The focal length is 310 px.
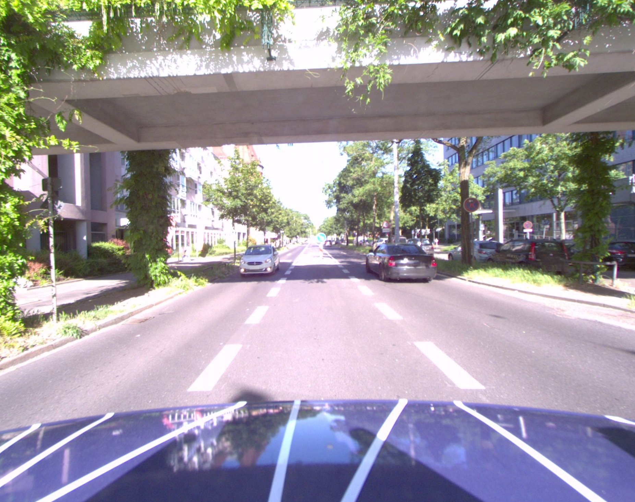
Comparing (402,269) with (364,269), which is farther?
(364,269)

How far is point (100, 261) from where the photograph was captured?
14.9 metres

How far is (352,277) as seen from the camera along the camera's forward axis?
13907 mm

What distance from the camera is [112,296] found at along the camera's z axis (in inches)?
367

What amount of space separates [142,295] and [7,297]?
523cm

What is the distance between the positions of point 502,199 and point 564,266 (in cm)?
3464

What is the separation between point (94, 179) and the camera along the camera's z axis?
19.6 metres

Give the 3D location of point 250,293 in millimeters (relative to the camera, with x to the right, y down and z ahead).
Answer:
(-2328, 1446, 10552)

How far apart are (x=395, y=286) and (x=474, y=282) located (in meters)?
2.89

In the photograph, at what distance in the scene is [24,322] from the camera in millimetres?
5569

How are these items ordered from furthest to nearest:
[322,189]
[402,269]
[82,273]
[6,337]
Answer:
[322,189] > [82,273] > [402,269] > [6,337]

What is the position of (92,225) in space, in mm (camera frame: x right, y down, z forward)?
(-15006, -1677, 19797)

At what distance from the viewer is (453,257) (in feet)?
63.5

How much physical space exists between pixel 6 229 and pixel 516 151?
102 feet

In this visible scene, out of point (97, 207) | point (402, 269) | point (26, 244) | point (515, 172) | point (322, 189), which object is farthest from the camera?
point (322, 189)

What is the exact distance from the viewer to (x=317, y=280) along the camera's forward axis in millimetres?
13100

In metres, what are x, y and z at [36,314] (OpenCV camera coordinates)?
(-6.76, 1.52, 7.09)

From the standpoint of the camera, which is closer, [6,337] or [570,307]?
[6,337]

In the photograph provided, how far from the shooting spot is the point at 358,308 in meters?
7.91

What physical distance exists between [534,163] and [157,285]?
2734cm

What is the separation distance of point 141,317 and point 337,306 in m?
4.97

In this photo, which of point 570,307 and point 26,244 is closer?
point 26,244

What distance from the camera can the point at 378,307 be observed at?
26.3 feet
